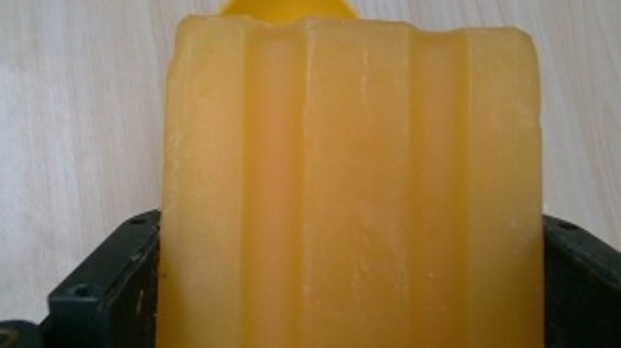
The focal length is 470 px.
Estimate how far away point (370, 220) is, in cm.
7.8
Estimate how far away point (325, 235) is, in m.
0.078
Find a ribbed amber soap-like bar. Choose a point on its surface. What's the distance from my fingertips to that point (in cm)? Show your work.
Where the fingertips would meet: pixel (334, 227), depth ≈ 11.2 cm
Ribbed amber soap-like bar: pixel (351, 314), depth ≈ 7.7 cm
Forward = object depth - fingertip depth = 7.7 - 11.2 = -3.5 cm
Right of the fingertips ≈ 0.0 cm
Down from the fingertips ≈ 1.2 cm
Total distance = √(forward² + right² + down²) = √((-3.5)² + 0.0² + 1.2²) = 3.7 cm
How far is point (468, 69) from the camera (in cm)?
8.2
